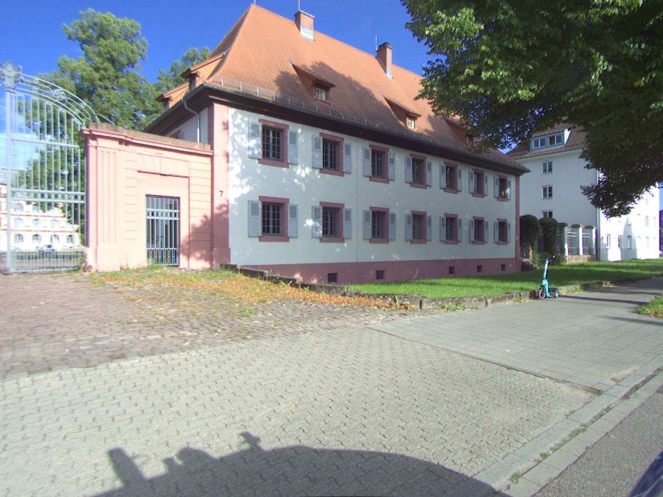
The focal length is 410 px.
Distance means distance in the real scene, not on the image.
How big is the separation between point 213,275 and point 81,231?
13.9 ft

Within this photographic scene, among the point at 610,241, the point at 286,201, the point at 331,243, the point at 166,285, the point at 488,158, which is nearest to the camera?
the point at 166,285

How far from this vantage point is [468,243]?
25.5 meters

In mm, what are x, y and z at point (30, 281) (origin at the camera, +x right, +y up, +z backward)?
(-7672, -821, -10851)

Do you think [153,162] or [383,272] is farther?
[383,272]

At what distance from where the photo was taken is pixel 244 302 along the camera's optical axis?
9.09m

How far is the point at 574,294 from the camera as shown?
12334 millimetres

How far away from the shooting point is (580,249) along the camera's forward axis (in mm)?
37108

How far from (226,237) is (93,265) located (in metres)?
4.35

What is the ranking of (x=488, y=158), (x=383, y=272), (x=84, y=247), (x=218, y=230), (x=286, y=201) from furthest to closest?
(x=488, y=158) > (x=383, y=272) > (x=286, y=201) > (x=218, y=230) > (x=84, y=247)

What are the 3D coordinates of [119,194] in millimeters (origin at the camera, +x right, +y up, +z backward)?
(-6726, 1655, -13380)

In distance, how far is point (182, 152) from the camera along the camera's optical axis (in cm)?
1477

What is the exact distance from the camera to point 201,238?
49.7ft

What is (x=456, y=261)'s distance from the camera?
2450 cm

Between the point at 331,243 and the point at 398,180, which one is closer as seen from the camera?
the point at 331,243

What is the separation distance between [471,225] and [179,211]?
1780 centimetres

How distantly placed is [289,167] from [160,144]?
507 centimetres

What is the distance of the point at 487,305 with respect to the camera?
33.4ft

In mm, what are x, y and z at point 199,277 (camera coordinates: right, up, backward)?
(-3993, -852, -12663)

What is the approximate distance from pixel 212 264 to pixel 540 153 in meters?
41.7

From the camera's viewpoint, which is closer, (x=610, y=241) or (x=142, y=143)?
(x=142, y=143)

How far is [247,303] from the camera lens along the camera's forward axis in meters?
8.97

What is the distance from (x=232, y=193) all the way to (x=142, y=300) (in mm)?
7279
